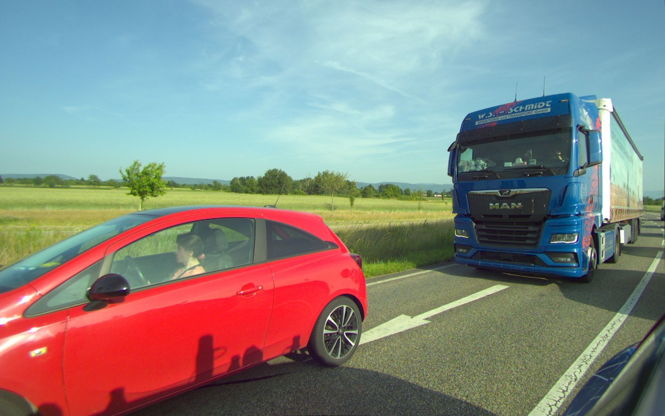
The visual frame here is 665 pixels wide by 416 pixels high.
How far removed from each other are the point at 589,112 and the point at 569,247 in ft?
9.07

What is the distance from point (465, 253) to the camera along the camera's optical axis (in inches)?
300

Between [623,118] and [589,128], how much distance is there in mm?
4421

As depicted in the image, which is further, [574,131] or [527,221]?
[527,221]

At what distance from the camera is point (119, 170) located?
24461 millimetres

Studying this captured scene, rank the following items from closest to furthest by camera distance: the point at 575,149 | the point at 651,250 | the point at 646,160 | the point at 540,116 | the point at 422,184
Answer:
the point at 575,149, the point at 540,116, the point at 651,250, the point at 646,160, the point at 422,184

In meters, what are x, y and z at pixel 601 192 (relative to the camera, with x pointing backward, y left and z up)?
(-7.57, -6.02, 0.25)

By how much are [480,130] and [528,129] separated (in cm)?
104

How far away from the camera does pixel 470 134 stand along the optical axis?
303 inches

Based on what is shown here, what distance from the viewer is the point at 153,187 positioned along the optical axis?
24.9m

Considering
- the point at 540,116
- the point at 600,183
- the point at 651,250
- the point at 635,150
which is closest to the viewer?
the point at 540,116

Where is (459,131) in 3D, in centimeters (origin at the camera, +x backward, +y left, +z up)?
(-785, -300, 158)

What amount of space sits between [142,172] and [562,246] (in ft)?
84.1

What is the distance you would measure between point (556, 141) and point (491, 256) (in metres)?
3.09

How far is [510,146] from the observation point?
8.15 m

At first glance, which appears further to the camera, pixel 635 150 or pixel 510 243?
pixel 635 150

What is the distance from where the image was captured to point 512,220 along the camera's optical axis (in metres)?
7.03

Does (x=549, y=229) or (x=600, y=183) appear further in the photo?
(x=600, y=183)

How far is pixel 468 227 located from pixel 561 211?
5.80 ft

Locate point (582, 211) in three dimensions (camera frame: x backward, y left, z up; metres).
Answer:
(-6.40, -4.72, -0.14)

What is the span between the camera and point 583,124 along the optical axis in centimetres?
633

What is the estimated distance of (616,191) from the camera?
27.6ft

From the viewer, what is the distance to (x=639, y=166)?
14.4m
